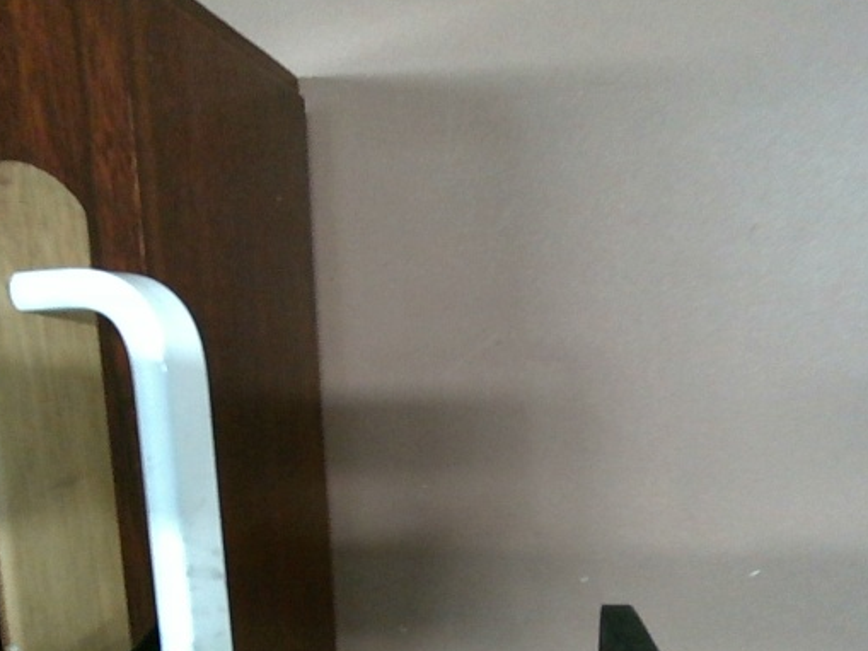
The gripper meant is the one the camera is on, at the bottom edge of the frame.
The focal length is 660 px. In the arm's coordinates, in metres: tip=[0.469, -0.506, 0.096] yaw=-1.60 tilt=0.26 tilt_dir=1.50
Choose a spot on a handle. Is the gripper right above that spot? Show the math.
Handle: at (167, 491)
Going straight down, the gripper lands at: (489, 526)
Gap right in the picture ≈ -0.029 m
Gap up in the picture ≈ 0.048 m
Picture right, in the arm's axes = (cos(yaw), sin(yaw)) = (cos(-1.60), sin(-1.60)) = (-0.029, -1.000)
Picture up, in the arm's axes = (-sin(yaw), cos(yaw)) = (1.000, -0.029)
Move = gap right × picture right + gap up × picture up = -0.029 × (-0.029, -1.000) + 0.048 × (1.000, -0.029) = (0.049, 0.028) m
Target = tip + move = (0.469, -0.506) + (0.049, 0.028) = (0.518, -0.478) m
Distance to move = √(0.049² + 0.028²) = 0.056 m
Lined up (within 0.02 m)? 0.056 ≥ 0.02, so no
